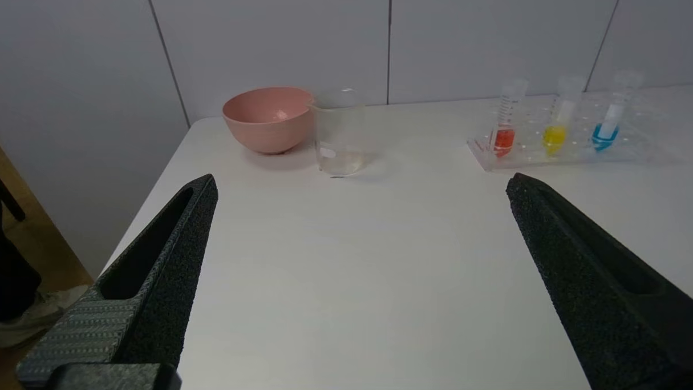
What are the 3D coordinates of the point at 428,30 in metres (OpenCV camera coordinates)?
(0.144, -0.291, 0.656)

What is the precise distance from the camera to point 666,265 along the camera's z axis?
0.381 meters

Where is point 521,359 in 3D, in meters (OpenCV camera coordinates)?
(0.148, 0.139, 0.312)

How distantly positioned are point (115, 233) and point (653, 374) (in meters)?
1.100

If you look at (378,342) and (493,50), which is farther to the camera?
(493,50)

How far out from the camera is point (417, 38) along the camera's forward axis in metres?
0.663

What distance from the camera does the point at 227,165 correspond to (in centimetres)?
56.7

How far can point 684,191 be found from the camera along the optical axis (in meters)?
0.469

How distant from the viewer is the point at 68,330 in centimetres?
6.4

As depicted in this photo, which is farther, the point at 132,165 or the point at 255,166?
the point at 132,165

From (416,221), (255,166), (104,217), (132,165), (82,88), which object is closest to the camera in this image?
(416,221)

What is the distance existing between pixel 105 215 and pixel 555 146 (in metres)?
0.979

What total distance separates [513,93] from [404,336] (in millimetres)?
343

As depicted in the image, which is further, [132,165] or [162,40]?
[132,165]

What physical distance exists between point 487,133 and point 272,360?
463 mm

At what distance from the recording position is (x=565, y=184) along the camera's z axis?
0.490m

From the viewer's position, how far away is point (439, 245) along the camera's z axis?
0.418m

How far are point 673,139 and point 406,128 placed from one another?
0.391 metres

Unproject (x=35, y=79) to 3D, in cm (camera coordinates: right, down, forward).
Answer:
(-57.6, -21.3, 65.7)

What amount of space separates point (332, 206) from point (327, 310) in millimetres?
155

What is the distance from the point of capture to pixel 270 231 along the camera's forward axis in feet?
1.470

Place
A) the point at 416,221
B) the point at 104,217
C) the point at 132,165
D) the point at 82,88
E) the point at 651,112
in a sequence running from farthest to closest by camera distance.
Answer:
the point at 104,217 > the point at 132,165 > the point at 82,88 > the point at 651,112 > the point at 416,221

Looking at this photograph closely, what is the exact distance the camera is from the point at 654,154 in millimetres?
530
